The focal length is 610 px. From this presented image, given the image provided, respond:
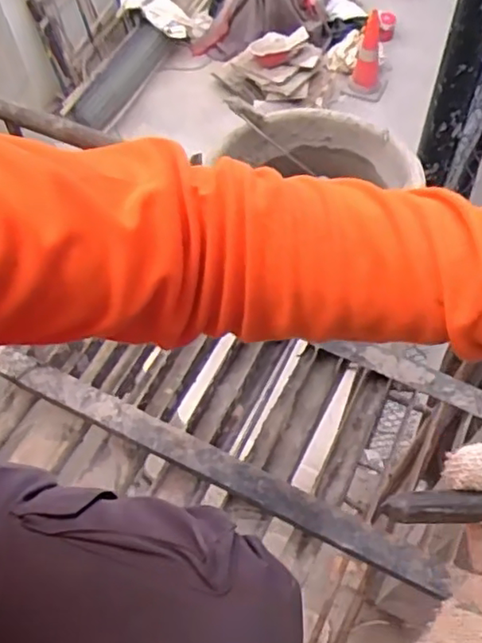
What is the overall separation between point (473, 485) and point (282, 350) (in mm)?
698

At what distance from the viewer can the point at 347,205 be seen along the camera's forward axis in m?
0.311

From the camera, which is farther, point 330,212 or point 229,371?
point 229,371

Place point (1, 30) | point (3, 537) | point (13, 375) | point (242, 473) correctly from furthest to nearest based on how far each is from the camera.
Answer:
1. point (1, 30)
2. point (13, 375)
3. point (242, 473)
4. point (3, 537)

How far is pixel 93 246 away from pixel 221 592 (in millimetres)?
237

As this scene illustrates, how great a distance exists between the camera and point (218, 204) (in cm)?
31.6

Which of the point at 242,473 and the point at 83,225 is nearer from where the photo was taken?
the point at 83,225

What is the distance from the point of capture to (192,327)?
13.88 inches

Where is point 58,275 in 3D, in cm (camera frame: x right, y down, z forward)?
(-8.5, -2.1, 28.6)

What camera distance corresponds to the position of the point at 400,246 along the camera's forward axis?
29.5 centimetres

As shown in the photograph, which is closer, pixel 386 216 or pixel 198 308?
pixel 386 216

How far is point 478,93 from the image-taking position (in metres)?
1.272

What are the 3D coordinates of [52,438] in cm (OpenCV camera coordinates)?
(-25.6, 16.0, 82.5)

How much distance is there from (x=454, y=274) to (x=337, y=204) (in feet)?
0.233

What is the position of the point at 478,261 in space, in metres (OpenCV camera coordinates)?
(0.107, -0.027, 0.273)

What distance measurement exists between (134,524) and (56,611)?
74mm

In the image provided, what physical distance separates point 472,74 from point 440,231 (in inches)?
43.85

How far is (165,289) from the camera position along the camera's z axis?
1.040 ft

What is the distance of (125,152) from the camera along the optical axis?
33.7 cm

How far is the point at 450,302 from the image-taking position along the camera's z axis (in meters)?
0.277

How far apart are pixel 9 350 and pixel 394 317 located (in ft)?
2.197

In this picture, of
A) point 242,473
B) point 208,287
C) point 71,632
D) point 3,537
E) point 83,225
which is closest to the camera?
point 83,225

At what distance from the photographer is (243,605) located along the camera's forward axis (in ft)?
1.253
